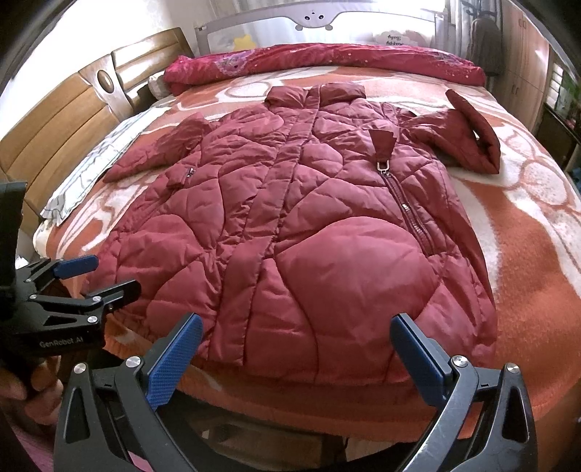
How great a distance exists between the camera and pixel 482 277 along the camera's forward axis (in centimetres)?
14.7

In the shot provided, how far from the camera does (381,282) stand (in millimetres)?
154

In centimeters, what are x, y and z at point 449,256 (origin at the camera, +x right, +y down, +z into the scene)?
(14.4, 0.7, 17.3)

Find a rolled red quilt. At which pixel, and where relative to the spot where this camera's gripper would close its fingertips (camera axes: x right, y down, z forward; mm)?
(326,57), offset (148, -931, 623)

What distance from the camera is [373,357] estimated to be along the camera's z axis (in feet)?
0.44

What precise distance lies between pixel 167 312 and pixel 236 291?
0.247 feet

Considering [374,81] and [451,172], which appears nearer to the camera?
[451,172]

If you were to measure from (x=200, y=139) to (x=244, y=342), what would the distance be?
428 millimetres

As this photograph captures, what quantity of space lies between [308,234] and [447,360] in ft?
0.56

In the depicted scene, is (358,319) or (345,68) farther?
(345,68)

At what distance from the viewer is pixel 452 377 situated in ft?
0.19

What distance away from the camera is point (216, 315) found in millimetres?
192

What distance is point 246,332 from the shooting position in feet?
0.57

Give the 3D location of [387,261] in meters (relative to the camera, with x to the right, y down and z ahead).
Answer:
(0.073, 0.009, 0.164)

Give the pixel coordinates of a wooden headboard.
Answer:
(54, 127)

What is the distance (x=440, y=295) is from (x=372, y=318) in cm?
6.4

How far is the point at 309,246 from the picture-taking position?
19.6cm

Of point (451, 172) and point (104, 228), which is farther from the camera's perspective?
point (104, 228)

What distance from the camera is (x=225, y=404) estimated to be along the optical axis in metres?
0.24
